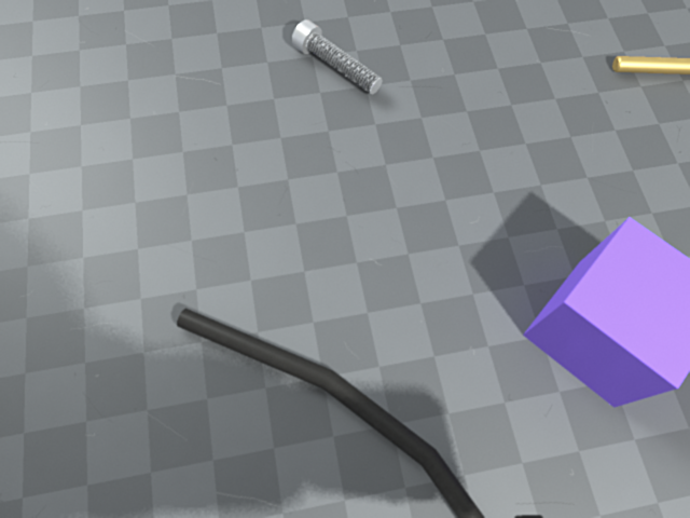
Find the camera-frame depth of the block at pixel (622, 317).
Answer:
16.4 cm
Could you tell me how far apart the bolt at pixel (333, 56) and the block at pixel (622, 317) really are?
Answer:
15.0 cm
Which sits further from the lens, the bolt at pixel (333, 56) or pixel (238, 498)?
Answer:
the bolt at pixel (333, 56)
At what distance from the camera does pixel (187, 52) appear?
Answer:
24.3 cm
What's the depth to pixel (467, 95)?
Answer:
23.9 cm
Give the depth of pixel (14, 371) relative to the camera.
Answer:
18.9 cm
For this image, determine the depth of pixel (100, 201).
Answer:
21.5 cm
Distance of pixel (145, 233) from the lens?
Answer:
21.0 cm
